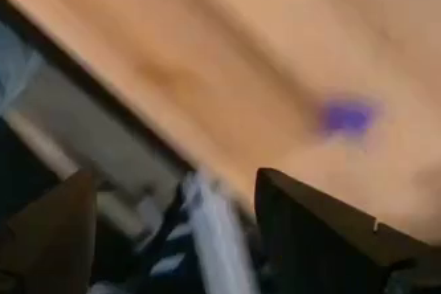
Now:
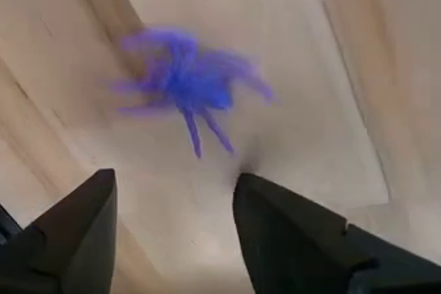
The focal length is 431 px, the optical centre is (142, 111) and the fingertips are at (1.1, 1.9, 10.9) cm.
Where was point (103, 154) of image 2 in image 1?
[310, 163]
